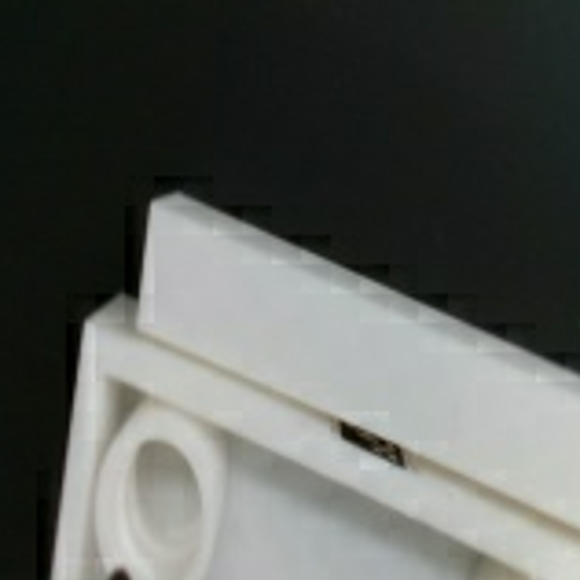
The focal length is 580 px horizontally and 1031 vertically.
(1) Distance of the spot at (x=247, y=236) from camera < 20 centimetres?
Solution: Yes
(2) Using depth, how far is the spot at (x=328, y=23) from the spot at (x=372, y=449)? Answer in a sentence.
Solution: The distance of the spot at (x=328, y=23) from the spot at (x=372, y=449) is about 7.5 centimetres.
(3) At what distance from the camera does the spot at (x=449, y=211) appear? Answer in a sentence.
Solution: The spot at (x=449, y=211) lies at roughly 18.3 centimetres from the camera.
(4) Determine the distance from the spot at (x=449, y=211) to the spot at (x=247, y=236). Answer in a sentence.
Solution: The distance from the spot at (x=449, y=211) to the spot at (x=247, y=236) is 6.5 centimetres.
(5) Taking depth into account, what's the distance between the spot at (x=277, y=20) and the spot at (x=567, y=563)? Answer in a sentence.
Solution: The real-world distance between the spot at (x=277, y=20) and the spot at (x=567, y=563) is approximately 12.5 centimetres.
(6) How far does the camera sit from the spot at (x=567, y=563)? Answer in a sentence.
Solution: Measured from the camera, the spot at (x=567, y=563) is 15.9 centimetres away.
